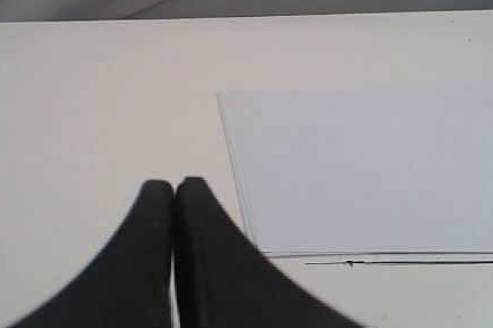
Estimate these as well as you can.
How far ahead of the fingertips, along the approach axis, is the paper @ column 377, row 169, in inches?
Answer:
~11.7 in.
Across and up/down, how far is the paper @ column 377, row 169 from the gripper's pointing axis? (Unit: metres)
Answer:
Right by 0.163 m, down by 0.142 m.
